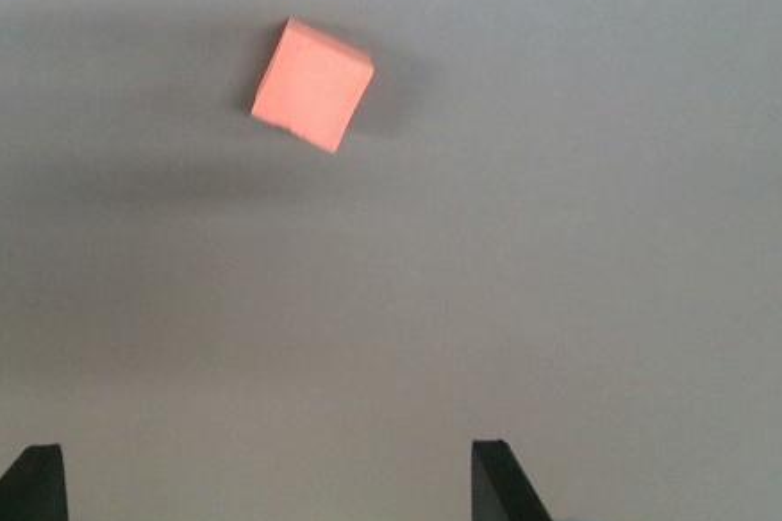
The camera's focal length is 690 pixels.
Query: What's the grasp width for the orange block @ (316, 79), in centimetres?
Result: About 6.2 cm.
Query: Estimate the camera's range to the orange block @ (316, 79). Answer in centimetres.
Result: About 45.5 cm.
